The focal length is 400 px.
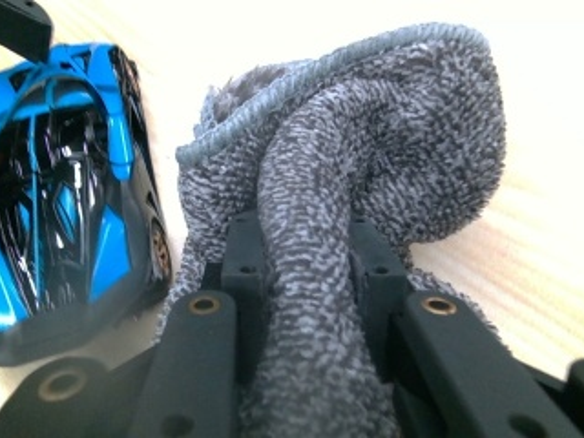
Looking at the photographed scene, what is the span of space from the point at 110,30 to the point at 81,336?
6.97 inches

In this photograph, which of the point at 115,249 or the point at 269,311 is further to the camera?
the point at 115,249

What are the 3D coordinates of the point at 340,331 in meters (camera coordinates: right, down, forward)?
(0.008, 0.018, 0.064)

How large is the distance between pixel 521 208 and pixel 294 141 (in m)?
0.114

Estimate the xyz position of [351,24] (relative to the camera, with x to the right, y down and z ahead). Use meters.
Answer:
(0.030, -0.100, 0.205)

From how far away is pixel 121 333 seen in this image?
0.453ft

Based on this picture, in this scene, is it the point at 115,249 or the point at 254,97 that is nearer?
the point at 254,97

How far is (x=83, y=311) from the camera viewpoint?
11.4 cm

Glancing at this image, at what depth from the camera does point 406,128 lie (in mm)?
87

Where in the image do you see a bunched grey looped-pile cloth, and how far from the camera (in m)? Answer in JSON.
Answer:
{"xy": [387, 137], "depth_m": 0.088}

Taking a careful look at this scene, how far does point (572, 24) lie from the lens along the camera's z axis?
0.198 metres

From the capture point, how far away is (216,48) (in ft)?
0.665

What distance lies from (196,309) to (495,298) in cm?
11.8

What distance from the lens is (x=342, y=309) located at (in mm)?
66

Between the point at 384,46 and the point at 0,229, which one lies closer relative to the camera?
the point at 384,46

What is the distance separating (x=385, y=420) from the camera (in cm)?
6.1

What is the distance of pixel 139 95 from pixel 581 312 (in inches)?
7.46

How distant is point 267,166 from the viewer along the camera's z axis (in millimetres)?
85
